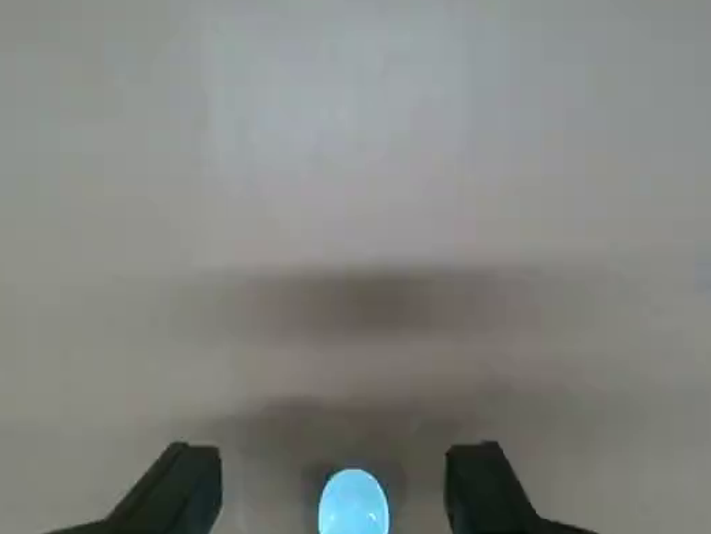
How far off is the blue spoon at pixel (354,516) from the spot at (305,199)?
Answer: ~14.5 cm.
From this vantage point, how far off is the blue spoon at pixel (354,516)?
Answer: ~23.6 cm.
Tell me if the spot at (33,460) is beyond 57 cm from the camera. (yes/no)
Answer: No.
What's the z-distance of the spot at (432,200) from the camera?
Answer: ~22.6 cm.
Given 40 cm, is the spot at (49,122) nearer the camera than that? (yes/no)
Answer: Yes.
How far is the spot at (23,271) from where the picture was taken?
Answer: ~23.6 cm.
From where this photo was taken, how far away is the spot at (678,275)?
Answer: ~22.7 cm.
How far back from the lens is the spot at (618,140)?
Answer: ~22.0 cm.
